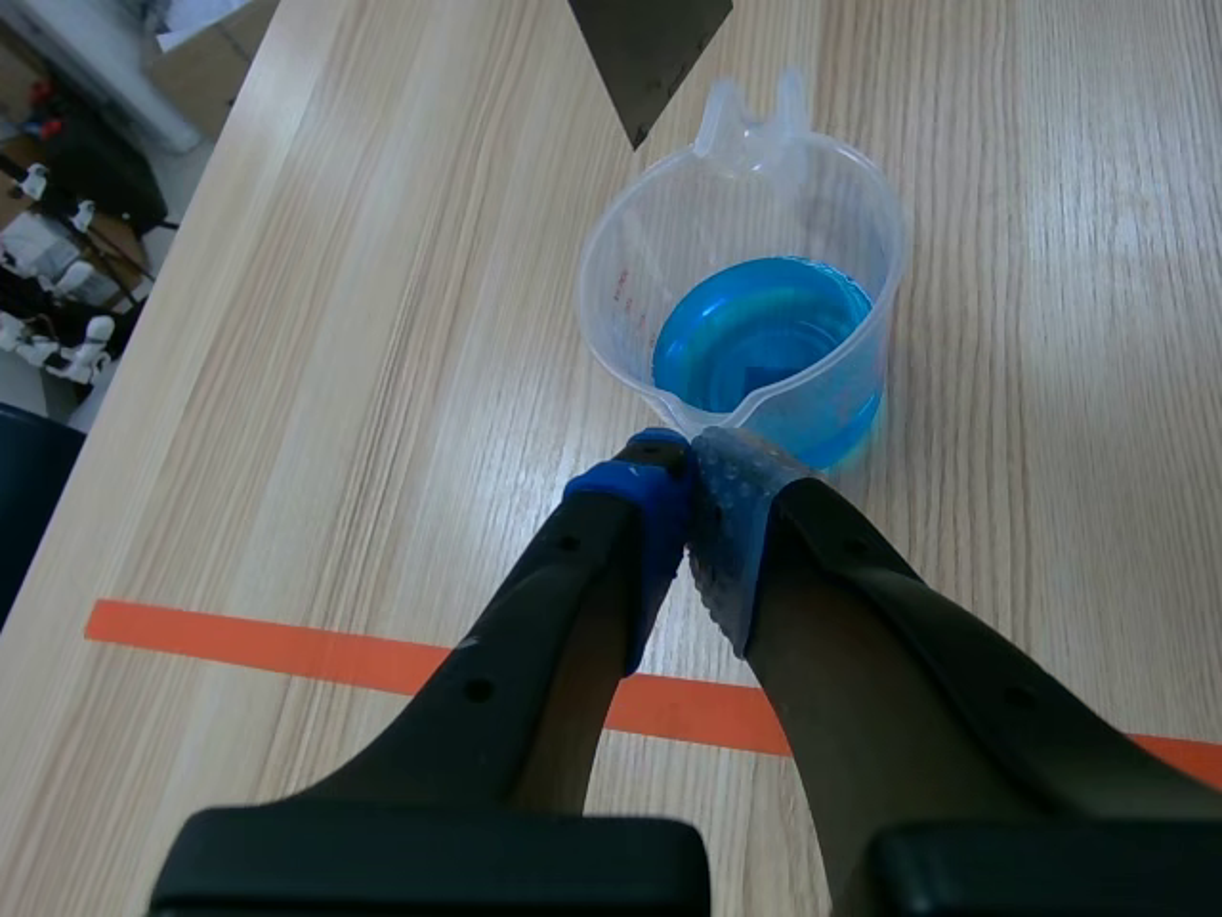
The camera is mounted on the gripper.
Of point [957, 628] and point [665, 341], point [665, 341] is lower.
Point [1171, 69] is 0 mm above the work surface.
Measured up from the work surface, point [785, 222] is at 54 mm.
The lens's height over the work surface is 252 mm.
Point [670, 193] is 79 mm above the work surface.
